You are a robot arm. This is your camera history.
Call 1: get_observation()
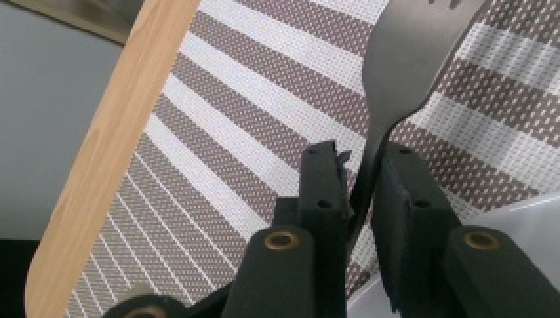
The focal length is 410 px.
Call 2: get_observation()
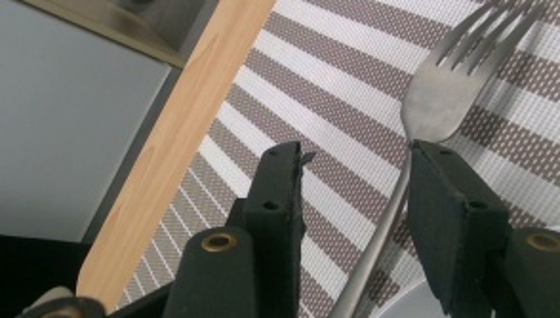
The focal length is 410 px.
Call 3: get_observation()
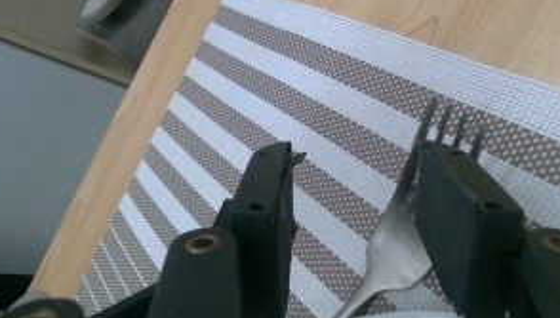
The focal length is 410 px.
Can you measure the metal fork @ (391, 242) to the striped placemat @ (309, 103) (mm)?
Just about 70 millimeters.
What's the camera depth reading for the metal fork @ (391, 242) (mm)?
I'd say 133 millimeters.
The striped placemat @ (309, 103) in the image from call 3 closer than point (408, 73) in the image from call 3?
No
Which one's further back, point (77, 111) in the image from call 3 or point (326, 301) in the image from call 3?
Point (77, 111) in the image from call 3.
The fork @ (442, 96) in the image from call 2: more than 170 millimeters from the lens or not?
No
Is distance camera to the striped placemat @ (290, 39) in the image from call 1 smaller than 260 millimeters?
Yes
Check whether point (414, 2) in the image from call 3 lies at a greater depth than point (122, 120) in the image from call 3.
No
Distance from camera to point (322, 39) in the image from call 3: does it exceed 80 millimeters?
Yes
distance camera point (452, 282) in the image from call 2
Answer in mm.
It's about 76 millimeters away.
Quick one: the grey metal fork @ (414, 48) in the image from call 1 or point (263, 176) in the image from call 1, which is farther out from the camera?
It's point (263, 176) in the image from call 1.
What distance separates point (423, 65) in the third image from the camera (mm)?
It's about 143 millimeters away.
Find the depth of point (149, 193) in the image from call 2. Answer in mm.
It's roughly 273 millimeters from the lens.
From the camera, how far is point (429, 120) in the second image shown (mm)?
That's 121 millimeters.
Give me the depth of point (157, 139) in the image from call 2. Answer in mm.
Roughly 282 millimeters.
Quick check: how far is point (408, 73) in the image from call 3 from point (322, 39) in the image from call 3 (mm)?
Just about 48 millimeters.
